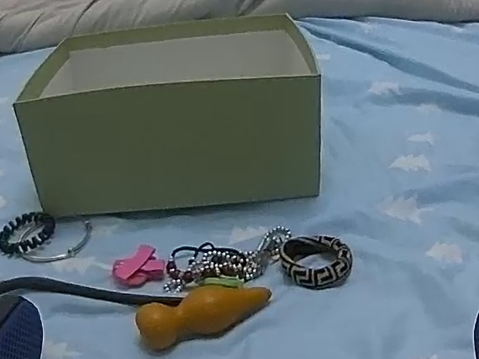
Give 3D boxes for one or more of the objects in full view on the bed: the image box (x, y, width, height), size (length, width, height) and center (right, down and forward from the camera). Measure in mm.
orange gourd: [136, 285, 135, 66]; [81, 22, 22]; [-20, 81, 300] mm

